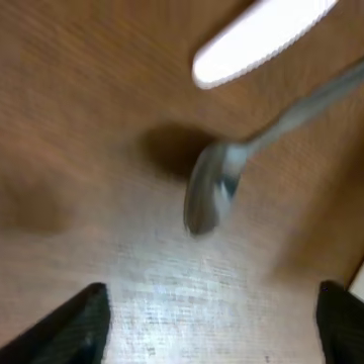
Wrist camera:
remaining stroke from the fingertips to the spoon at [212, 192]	2.6cm
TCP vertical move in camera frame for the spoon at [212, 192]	Up
